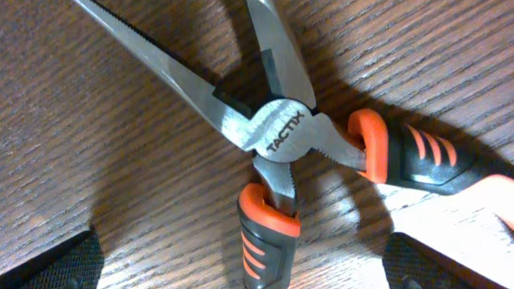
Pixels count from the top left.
<question>Is the pliers on the left or right of the gripper as seen in the photo? Tell me briefly.</question>
<answer>Should be right.</answer>
<question>What's the camera's distance to the pliers? Tell me briefly.</question>
<answer>About 6.9 cm.</answer>
<question>How far vertically does the pliers sit from the gripper's forward line, in the gripper's own frame? Tell me briefly.</question>
<answer>3.8 cm up in the tool frame.</answer>
